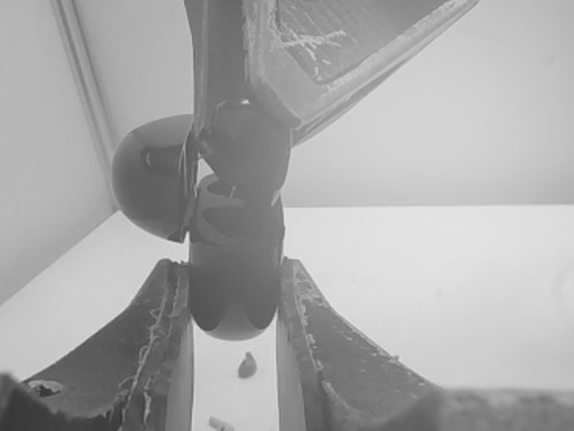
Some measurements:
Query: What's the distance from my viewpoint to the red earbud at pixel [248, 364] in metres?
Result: 0.564 m
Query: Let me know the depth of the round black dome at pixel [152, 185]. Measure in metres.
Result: 0.121 m
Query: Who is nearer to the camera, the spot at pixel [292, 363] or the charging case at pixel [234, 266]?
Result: the spot at pixel [292, 363]
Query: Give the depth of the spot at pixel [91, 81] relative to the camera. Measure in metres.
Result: 0.933 m
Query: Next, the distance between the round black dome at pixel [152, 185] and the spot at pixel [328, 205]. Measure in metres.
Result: 0.793 m
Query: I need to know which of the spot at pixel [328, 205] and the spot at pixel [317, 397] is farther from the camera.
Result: the spot at pixel [328, 205]
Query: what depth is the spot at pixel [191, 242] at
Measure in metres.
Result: 0.125 m
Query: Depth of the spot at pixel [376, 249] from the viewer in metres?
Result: 0.733 m
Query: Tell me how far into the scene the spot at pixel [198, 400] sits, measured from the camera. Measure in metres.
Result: 0.541 m
